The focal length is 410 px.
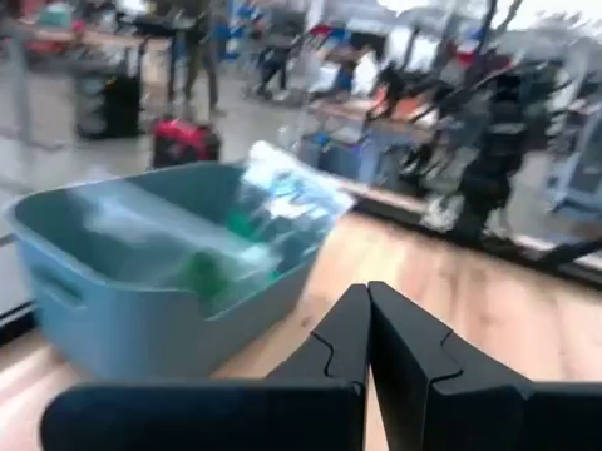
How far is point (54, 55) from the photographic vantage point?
131.78 inches

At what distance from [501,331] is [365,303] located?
48.0cm

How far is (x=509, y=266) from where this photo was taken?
2.200ft

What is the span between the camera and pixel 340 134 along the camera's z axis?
2.535 metres

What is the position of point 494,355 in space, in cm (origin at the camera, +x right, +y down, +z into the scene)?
(22.0, 14.7, 44.3)

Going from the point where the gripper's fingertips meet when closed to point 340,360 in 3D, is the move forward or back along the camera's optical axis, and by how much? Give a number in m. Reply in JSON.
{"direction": "back", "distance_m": 0.046}

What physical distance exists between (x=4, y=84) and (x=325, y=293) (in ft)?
16.938

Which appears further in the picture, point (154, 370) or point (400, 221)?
point (400, 221)

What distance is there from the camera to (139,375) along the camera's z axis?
30.6 centimetres

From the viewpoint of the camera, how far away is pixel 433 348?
6.6cm

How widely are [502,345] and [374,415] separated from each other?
0.211m

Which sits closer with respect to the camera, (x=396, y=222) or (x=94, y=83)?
(x=396, y=222)

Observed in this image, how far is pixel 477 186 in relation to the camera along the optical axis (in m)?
0.674

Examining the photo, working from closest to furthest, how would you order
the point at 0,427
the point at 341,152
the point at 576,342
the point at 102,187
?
the point at 0,427 → the point at 102,187 → the point at 576,342 → the point at 341,152

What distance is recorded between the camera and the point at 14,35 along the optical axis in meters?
3.025

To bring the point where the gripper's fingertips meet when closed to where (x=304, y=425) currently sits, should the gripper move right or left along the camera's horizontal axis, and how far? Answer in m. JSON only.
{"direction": "left", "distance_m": 0.017}

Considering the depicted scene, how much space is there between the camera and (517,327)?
50.0 centimetres

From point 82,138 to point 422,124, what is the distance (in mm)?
2805

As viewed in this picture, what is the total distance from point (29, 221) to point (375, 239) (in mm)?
482

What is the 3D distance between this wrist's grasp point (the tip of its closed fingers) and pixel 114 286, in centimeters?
20.4

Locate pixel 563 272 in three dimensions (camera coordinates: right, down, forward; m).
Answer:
(0.449, 0.080, 0.661)

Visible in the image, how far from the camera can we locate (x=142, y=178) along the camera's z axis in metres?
0.433

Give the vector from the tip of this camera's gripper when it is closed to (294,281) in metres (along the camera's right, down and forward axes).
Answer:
(-0.024, 0.037, 0.306)

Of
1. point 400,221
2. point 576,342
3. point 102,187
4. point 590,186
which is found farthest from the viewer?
point 590,186

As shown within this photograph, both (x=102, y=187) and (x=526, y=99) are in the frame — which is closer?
(x=102, y=187)

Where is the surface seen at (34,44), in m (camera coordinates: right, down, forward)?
(-2.008, -1.369, 3.197)

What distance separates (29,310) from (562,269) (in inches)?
29.43
